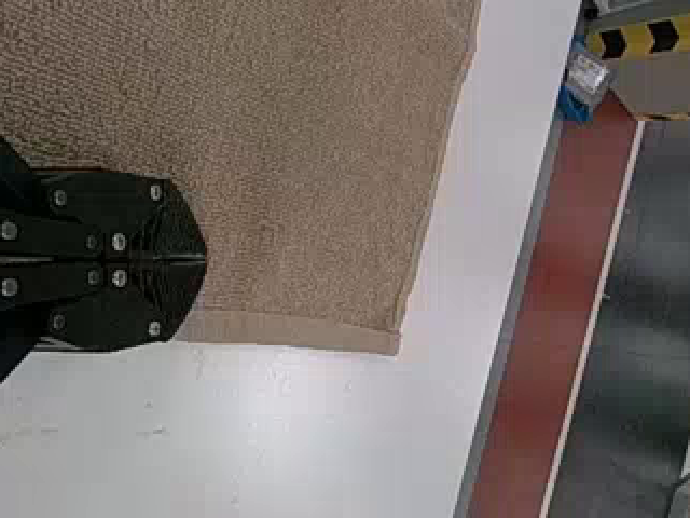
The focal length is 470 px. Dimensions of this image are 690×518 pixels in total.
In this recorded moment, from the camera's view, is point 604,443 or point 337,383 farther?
point 604,443

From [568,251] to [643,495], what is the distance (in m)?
3.378

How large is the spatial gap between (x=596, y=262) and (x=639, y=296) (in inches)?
35.32

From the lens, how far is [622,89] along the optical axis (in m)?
2.262

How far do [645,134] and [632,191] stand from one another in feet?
1.129

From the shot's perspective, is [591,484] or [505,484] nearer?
[505,484]

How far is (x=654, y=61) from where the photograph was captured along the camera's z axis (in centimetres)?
196.2

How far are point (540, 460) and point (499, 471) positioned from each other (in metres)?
0.456

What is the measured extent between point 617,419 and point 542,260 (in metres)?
1.956

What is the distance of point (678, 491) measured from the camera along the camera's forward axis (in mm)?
5073

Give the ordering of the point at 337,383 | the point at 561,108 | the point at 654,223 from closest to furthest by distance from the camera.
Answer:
the point at 337,383
the point at 561,108
the point at 654,223

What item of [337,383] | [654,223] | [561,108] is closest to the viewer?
[337,383]

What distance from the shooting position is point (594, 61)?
184.7 cm

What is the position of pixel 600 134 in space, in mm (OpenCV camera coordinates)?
(1286, -625, 2302)

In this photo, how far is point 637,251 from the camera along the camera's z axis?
295.5 cm

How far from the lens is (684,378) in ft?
14.718

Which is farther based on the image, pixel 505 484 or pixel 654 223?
pixel 654 223

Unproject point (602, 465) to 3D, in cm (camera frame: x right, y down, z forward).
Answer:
(182.3, 145.7, 323.7)

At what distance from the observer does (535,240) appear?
203.7 centimetres

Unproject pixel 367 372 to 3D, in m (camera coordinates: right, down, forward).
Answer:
(0.015, 0.073, 0.300)

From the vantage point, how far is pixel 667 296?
3.623m

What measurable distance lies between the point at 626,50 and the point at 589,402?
2.025 metres

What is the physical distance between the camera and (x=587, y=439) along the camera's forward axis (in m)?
2.943
